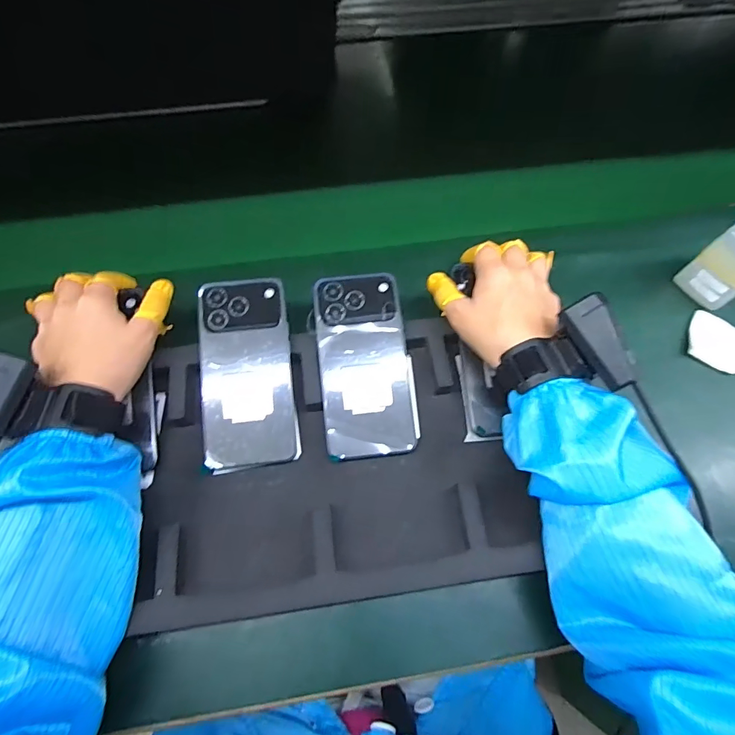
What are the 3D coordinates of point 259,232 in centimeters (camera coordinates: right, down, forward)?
(-12.7, -15.9, 50.2)

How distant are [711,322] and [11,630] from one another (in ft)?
2.01

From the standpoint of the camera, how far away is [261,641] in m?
0.32

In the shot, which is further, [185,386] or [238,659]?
[185,386]

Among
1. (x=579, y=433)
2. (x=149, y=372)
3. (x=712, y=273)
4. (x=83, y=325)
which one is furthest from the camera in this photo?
(x=712, y=273)

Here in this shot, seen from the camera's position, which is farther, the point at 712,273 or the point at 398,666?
the point at 712,273

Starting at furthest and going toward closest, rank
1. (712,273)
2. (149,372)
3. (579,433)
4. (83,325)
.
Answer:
(712,273) → (149,372) → (83,325) → (579,433)

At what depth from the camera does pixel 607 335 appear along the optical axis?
0.30 m

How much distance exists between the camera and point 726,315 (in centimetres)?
44.3

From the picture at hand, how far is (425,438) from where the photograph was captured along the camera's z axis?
1.218 ft

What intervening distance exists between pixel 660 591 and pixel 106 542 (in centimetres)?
35.9

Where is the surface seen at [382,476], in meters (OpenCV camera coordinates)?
(0.012, 0.089, 0.348)

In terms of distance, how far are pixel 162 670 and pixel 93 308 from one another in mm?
279

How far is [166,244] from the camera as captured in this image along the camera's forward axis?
0.50m

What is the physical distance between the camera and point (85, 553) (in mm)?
286

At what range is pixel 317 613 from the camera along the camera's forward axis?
32.5cm

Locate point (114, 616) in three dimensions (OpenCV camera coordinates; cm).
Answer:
(-16.9, 16.6, 28.6)

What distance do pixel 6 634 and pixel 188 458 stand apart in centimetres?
14.9

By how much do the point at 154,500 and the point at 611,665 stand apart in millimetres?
351

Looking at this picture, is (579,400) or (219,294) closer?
(579,400)

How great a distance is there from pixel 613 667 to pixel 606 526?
88 mm

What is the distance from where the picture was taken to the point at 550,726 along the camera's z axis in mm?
454

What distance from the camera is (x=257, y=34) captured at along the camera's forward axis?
58.4cm
